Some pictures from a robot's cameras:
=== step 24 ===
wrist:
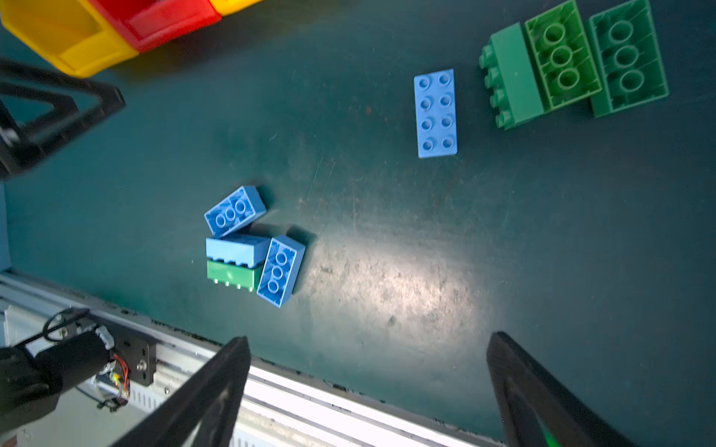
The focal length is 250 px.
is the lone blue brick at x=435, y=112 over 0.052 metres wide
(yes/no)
no
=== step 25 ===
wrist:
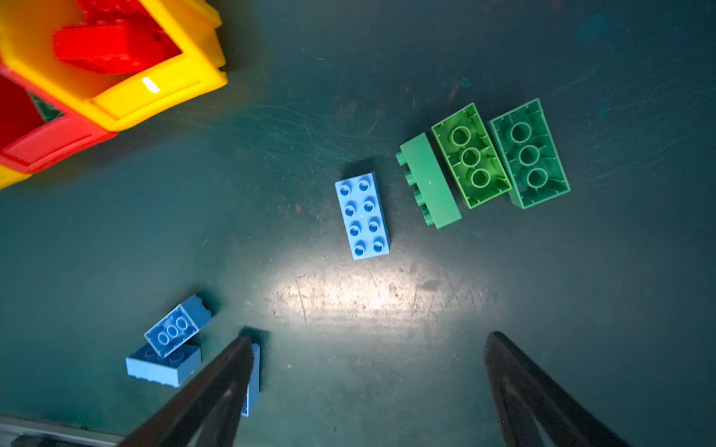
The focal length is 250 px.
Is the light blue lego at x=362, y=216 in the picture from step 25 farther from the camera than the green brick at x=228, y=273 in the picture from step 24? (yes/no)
no
